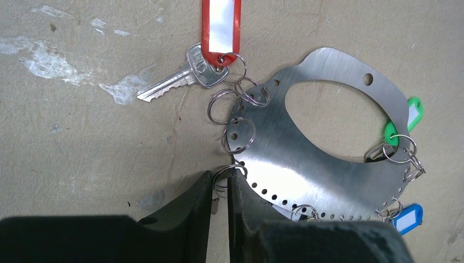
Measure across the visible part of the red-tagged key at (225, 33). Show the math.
True size: about 2.2 cm
Opposite edges: (202, 33), (240, 33)
Apparent size = 240 - 202 = 38 px
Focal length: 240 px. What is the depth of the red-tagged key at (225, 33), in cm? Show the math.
Distance from the camera = focal length * true size / apparent size = 240 * 2.2 / 38 = 13.9 cm
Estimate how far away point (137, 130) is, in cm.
13.2
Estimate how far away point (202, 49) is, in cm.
13.2
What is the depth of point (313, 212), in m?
0.18
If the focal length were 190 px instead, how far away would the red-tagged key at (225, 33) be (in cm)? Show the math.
Distance from the camera = focal length * true size / apparent size = 190 * 2.2 / 38 = 11.0 cm
